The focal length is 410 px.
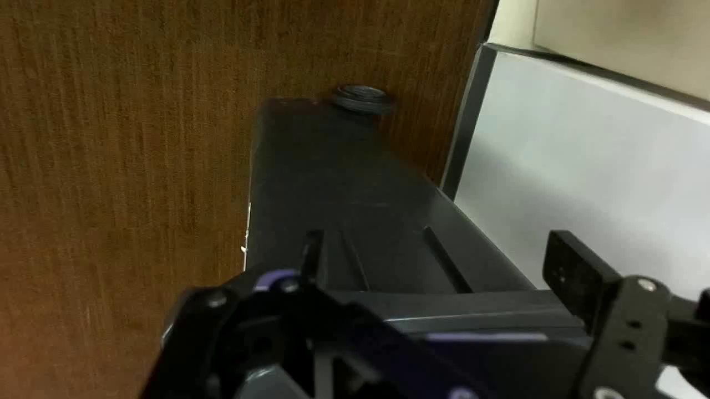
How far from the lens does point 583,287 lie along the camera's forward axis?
13.4cm

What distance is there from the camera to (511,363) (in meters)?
0.09

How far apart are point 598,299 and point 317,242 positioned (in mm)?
94

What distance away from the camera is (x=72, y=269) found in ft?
3.22

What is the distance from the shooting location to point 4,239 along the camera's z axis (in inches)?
35.78

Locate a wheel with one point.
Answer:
(361, 100)

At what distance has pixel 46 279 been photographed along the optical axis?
3.206ft

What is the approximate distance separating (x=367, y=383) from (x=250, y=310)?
0.04 meters

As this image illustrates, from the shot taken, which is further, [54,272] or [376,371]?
[54,272]

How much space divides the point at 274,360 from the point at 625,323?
0.296ft

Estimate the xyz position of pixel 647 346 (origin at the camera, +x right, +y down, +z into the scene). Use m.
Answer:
(0.060, 0.030, 0.085)

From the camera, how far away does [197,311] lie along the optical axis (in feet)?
0.34

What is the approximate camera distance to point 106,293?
1035mm

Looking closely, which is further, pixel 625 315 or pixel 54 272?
pixel 54 272

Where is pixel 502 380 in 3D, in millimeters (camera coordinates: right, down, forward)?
(30, 37, 84)

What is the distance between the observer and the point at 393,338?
0.283 feet

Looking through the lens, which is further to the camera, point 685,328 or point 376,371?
point 685,328
